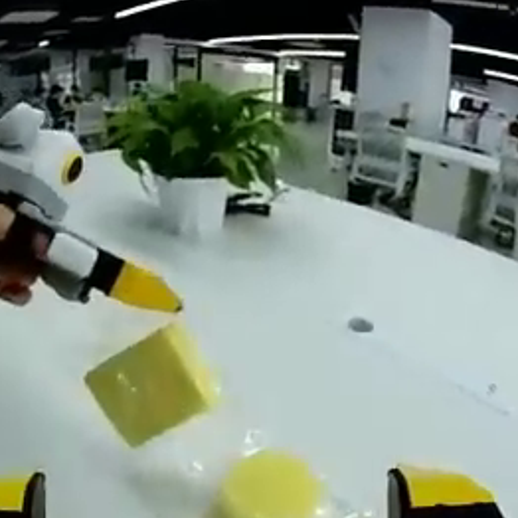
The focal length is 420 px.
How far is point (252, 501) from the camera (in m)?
0.288
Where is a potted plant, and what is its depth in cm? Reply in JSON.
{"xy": [202, 137], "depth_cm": 75.7}
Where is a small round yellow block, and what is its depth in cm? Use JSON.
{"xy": [273, 493], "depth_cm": 29.2}
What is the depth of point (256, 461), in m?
0.321
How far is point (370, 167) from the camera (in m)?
3.179
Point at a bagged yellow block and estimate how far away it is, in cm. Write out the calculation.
Location: (159, 384)
Edge pixels: (130, 346), (175, 424)
Size in pixels = √((175 - 130)² + (424 - 346)²) = 90 px
True size ≈ 6.6 cm
Distance from the camera = focal length · true size / size in pixels = 420 · 6.6 / 90 = 30.8 cm
